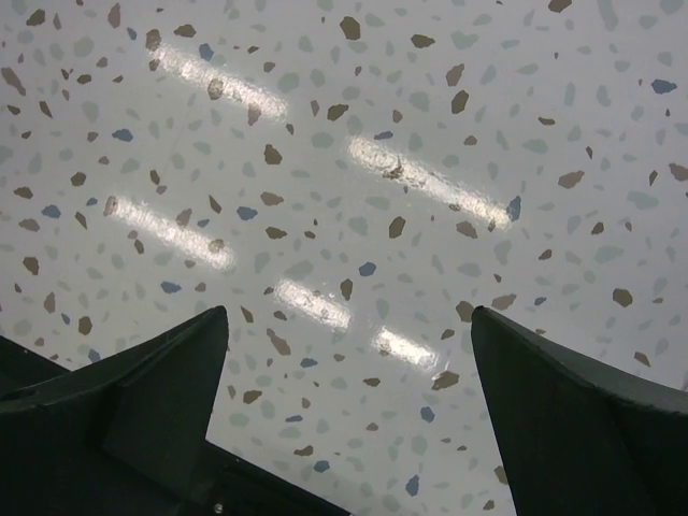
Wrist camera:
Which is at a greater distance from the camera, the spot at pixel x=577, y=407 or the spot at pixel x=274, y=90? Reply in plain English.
When the spot at pixel x=577, y=407 and the spot at pixel x=274, y=90 are compared by camera distance, the farther is the spot at pixel x=274, y=90.
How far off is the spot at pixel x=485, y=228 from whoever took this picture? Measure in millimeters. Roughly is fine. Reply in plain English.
The estimated depth of the spot at pixel x=485, y=228 from the camera is 371 mm.
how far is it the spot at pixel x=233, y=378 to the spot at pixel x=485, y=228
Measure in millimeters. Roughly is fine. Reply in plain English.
A string stretched from the spot at pixel x=233, y=378 to the spot at pixel x=485, y=228 would measure 271 mm.
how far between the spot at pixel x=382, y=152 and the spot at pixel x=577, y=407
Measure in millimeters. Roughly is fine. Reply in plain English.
The Euclidean distance from the spot at pixel x=382, y=152 to the spot at pixel x=577, y=407 measures 317 mm.
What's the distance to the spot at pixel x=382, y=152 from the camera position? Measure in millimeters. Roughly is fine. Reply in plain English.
The distance between the lens and the spot at pixel x=382, y=152 is 370 mm.
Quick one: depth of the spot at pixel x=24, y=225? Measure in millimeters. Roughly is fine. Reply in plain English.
Relative to the camera, the spot at pixel x=24, y=225 sits at a depth of 402 mm.
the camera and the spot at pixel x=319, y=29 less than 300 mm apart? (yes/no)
No
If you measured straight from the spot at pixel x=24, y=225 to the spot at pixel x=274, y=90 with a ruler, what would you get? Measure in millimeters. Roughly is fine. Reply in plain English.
distance from the spot at pixel x=24, y=225 to the spot at pixel x=274, y=90 is roughly 274 mm
